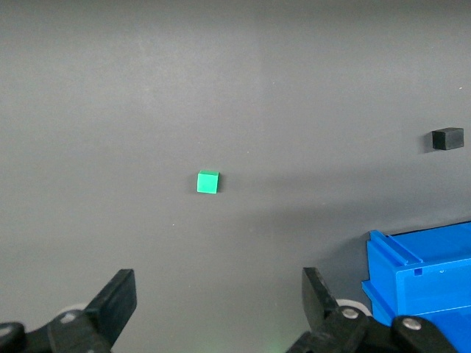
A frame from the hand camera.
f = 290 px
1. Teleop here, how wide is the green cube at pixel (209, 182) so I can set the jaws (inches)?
1.7 in.
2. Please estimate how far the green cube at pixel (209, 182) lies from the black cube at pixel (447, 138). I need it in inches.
17.9 in.
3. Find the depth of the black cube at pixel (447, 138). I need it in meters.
0.531 m.
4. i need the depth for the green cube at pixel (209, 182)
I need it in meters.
0.543 m.
